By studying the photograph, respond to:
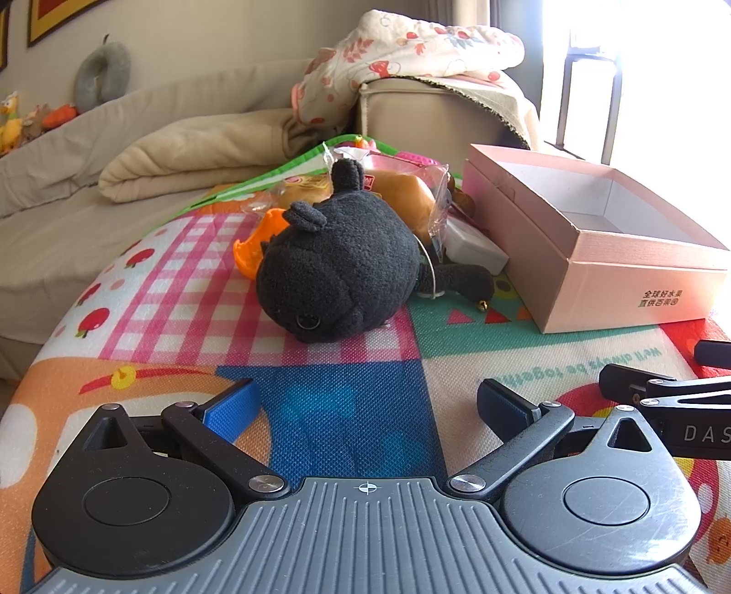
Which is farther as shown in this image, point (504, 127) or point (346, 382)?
point (504, 127)

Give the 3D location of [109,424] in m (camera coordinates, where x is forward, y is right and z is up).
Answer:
(0.072, -0.073, -0.035)

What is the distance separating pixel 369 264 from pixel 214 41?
1.260 m

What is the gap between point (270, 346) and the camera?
0.587ft

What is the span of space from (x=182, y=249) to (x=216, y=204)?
100 millimetres

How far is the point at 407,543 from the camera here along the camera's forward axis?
0.044 metres

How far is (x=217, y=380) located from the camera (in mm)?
158

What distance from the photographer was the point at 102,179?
21.19 inches

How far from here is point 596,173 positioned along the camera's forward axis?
0.304 m

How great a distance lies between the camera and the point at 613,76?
1618 millimetres

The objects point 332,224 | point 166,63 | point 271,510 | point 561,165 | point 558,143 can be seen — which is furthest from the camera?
point 558,143

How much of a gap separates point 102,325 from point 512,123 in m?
0.459

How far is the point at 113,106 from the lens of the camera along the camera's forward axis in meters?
0.767

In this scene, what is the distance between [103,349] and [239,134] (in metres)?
0.508

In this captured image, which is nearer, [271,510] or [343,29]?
[271,510]

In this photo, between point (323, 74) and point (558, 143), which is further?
point (558, 143)

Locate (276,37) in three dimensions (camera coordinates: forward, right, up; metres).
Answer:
(0.891, -0.311, 0.915)

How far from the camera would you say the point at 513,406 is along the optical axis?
0.104m

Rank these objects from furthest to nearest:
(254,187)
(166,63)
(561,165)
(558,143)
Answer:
(558,143)
(166,63)
(254,187)
(561,165)

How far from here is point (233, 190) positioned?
387 millimetres

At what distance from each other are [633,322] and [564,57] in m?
3.343

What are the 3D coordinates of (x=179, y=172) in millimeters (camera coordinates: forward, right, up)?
(567, -367, 253)

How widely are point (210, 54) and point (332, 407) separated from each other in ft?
4.220
